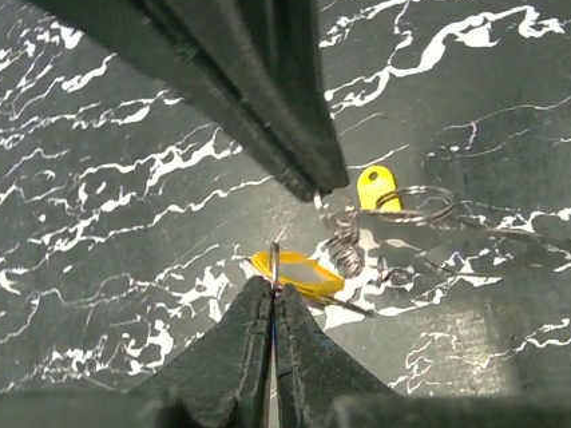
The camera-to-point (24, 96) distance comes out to fifty-four centimetres.
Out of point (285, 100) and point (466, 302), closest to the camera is point (285, 100).
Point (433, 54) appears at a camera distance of thirty-five centimetres.
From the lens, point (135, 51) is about thirteen centimetres away.
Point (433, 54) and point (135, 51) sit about twenty-six centimetres from each other.
